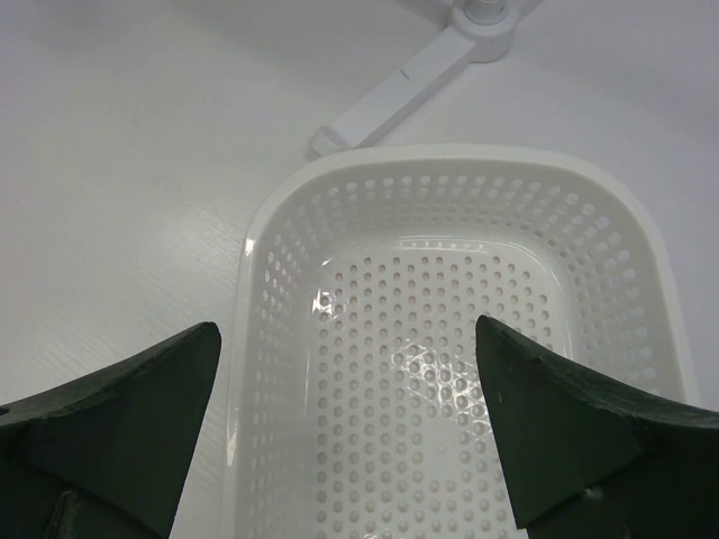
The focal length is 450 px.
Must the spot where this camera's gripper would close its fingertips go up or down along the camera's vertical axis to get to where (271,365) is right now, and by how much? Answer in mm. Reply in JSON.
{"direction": "down", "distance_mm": 36}

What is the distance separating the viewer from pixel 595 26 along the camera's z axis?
391 millimetres

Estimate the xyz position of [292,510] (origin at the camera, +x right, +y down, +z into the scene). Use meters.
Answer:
(-0.044, 0.150, 0.279)

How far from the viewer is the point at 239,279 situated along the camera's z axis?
0.796 feet

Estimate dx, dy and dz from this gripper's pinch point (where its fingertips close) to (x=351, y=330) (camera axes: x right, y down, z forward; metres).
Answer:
(-0.003, 0.022, 0.166)

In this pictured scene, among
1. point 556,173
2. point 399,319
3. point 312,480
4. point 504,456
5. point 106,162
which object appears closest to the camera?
point 504,456

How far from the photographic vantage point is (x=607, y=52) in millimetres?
384

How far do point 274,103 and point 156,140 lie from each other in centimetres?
10.1

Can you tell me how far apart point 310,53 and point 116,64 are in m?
0.169

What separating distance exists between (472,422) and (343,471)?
0.092m

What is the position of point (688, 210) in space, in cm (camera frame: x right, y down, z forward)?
(25.7, -4.9, 34.5)

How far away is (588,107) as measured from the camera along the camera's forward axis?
1.211 feet

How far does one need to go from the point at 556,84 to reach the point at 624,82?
5.9 centimetres

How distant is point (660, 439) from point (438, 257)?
276 mm

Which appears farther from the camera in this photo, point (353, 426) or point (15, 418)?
point (353, 426)

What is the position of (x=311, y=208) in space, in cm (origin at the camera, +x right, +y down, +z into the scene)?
(-3.1, -4.0, 27.7)

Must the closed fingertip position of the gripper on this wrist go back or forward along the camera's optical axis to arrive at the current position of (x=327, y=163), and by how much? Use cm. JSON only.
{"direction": "forward", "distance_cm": 11.2}

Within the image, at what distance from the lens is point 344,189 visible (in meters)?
0.277

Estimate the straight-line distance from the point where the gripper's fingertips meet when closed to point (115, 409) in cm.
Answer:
7.7

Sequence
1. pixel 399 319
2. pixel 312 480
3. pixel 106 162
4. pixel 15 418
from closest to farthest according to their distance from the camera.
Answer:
pixel 15 418
pixel 312 480
pixel 399 319
pixel 106 162

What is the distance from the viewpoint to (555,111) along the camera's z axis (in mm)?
368

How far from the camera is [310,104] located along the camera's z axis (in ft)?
1.210

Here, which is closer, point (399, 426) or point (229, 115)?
point (399, 426)

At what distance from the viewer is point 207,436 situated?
30.3 centimetres

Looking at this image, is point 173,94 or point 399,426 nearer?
point 399,426

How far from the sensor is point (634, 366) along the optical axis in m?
0.260

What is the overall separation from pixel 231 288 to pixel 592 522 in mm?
289
